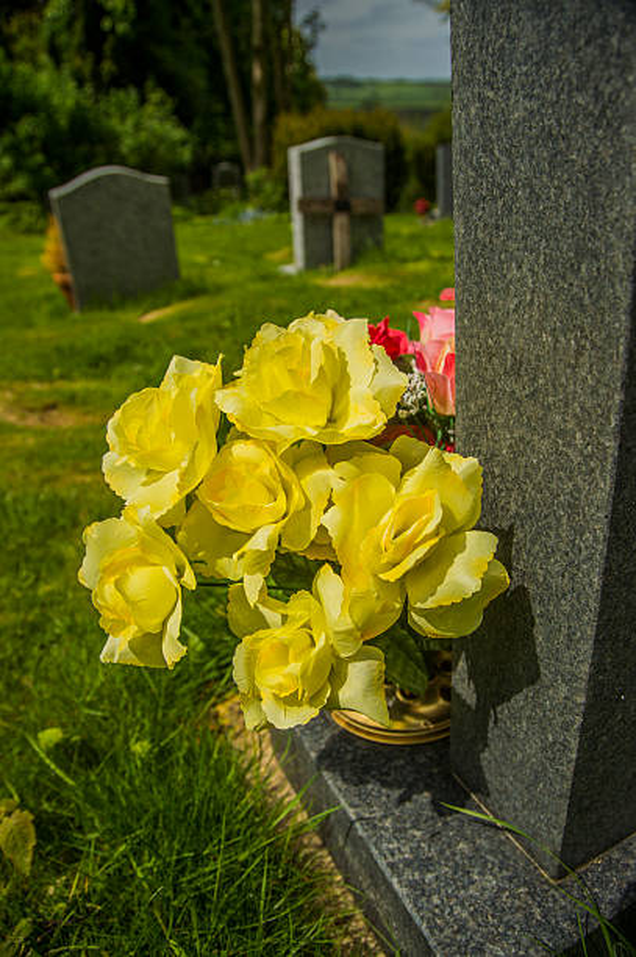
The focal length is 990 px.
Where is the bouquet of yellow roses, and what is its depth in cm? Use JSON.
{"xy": [289, 521], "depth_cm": 66.0}
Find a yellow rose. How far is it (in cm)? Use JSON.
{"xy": [414, 534], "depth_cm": 63.4}
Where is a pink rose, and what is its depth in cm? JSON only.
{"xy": [438, 357], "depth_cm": 78.7}
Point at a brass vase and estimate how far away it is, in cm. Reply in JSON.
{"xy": [410, 710], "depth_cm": 90.0}
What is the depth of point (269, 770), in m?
1.003
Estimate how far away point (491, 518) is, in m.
0.714
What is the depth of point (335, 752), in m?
0.905
